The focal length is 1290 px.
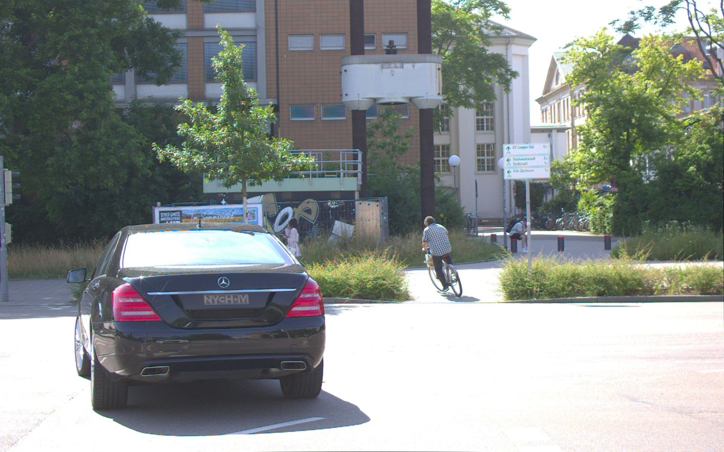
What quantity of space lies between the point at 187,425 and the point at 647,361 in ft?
20.8

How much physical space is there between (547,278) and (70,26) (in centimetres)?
2075

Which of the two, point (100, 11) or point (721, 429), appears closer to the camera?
point (721, 429)

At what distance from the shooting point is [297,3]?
6707 cm

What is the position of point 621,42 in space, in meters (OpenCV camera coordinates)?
(13.40, -9.07, 65.99)

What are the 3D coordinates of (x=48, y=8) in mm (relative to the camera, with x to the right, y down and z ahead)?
(-9976, -6785, 41498)

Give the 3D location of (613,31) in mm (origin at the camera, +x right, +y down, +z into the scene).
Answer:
(13111, -9764, 66628)

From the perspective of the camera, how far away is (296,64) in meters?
67.1

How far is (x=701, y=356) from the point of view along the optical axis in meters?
14.5

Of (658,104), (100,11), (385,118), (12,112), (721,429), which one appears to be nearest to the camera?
(721,429)

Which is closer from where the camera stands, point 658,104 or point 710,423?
point 710,423

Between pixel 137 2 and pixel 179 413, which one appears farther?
pixel 137 2

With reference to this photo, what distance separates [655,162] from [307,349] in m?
59.6

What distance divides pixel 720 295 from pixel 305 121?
138 ft

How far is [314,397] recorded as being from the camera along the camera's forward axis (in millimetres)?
10253

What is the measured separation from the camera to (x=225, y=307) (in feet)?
31.0

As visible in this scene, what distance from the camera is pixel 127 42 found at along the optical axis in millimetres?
47281

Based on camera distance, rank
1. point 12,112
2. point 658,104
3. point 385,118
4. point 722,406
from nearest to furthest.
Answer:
1. point 722,406
2. point 12,112
3. point 385,118
4. point 658,104

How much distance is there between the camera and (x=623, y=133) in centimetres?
6595

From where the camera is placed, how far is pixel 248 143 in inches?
1133

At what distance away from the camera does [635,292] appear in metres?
27.2

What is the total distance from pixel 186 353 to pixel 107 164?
3272 centimetres

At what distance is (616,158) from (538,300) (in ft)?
130
